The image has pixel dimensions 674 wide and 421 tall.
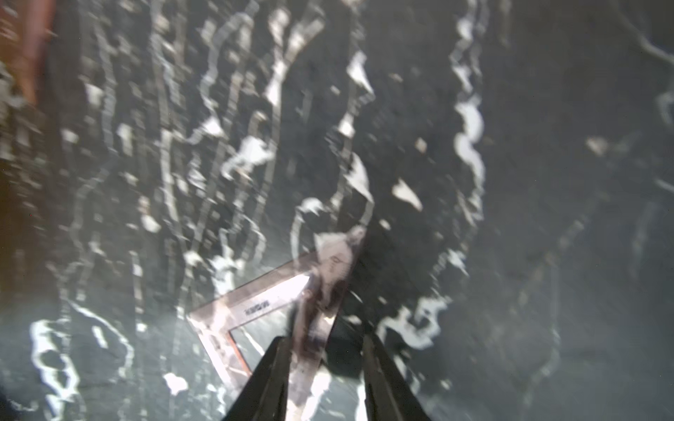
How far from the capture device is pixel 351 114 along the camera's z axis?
0.284 feet

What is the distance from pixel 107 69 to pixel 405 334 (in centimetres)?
15.9

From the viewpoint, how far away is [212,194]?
9.9cm

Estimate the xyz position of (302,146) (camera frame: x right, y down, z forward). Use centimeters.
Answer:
(-1.0, -2.4, 9.1)

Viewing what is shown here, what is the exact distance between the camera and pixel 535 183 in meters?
0.08

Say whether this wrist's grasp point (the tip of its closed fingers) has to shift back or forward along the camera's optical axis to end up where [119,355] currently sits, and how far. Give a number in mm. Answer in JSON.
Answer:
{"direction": "forward", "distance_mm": 23}

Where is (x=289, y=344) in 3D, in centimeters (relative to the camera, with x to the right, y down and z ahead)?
(-1.5, 5.0, 9.6)

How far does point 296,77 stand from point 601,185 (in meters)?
0.11

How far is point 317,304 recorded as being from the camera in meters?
0.10

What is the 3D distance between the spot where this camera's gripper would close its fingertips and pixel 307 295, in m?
0.02

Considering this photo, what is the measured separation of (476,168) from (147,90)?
0.13 m

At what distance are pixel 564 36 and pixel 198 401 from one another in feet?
0.66

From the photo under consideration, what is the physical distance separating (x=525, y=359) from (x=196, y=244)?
5.58 inches

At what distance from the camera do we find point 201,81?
0.302ft

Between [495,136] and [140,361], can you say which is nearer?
[495,136]

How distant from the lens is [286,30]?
3.35 inches

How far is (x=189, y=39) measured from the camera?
0.295 ft

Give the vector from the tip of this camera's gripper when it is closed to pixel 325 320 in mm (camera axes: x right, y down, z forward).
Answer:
(-1, -8, 5)

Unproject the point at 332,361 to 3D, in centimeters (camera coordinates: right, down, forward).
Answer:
(0.2, 6.0, 10.3)

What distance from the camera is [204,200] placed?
10.0 centimetres

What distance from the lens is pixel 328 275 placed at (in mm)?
97

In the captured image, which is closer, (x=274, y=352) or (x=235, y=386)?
(x=274, y=352)

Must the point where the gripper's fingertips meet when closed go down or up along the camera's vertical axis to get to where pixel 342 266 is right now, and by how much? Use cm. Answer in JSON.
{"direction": "up", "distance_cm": 3.1}
